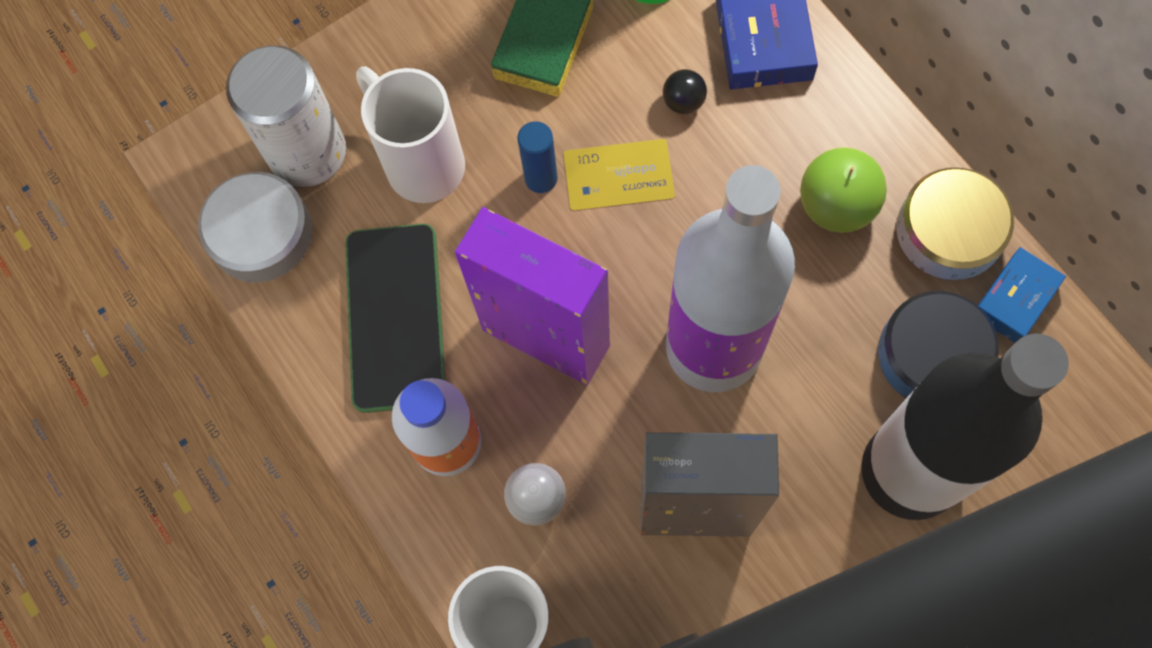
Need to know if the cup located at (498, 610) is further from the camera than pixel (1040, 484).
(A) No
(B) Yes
B
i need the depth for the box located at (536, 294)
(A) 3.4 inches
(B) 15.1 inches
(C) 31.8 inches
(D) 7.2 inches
C
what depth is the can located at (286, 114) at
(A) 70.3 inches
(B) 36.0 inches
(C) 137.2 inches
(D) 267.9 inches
B
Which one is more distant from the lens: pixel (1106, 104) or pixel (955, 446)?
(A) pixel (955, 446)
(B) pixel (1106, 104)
B
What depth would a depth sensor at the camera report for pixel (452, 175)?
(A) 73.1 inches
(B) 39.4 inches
B
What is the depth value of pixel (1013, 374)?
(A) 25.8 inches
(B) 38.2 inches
A
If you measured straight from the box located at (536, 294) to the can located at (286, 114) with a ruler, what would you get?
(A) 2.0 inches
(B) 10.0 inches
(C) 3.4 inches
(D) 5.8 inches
B
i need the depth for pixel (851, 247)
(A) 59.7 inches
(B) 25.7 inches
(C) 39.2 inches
C
